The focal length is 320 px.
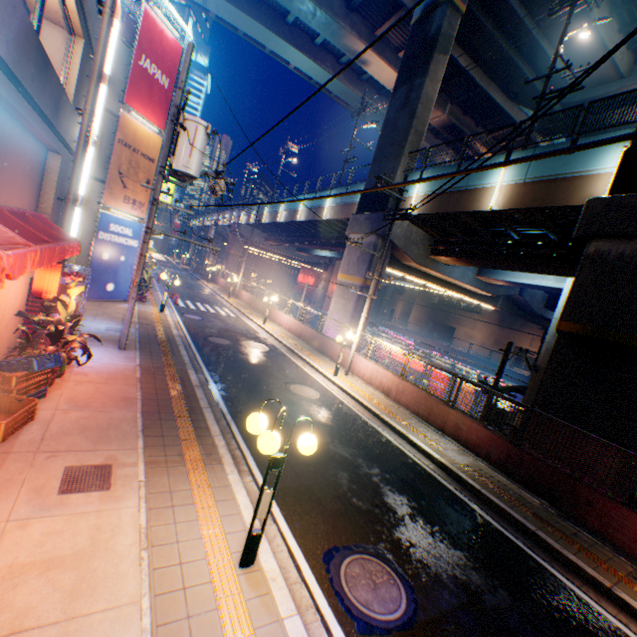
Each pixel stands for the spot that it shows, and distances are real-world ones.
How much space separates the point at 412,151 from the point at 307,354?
548 inches

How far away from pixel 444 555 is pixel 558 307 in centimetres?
1857

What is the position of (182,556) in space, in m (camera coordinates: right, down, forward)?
(-1.83, 3.21, 4.29)

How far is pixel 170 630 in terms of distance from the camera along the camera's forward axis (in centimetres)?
344

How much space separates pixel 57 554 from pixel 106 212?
15.5 m

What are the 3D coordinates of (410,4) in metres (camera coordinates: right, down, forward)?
(6.58, -22.43, 22.75)

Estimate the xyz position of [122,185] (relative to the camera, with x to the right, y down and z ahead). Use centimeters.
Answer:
(-958, -651, 1559)

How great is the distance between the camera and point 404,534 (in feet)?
20.5

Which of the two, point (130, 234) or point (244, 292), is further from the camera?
point (244, 292)

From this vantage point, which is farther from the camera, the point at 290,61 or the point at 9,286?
the point at 290,61

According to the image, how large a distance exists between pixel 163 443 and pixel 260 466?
6.84 feet

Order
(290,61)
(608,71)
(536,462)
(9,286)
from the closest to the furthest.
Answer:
(9,286), (536,462), (608,71), (290,61)

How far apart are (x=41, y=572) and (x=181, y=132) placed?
10.5 m

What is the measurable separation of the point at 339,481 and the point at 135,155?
56.9ft

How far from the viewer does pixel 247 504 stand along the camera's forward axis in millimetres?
5555

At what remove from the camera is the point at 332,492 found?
691cm

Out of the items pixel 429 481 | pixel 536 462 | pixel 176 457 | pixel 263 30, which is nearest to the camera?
pixel 176 457

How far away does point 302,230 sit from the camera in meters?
36.7

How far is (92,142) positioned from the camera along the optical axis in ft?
36.3

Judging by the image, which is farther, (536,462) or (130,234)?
(130,234)

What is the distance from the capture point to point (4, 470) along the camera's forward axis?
15.8 ft

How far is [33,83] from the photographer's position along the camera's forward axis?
18.6 ft

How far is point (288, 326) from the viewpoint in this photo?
23.7m
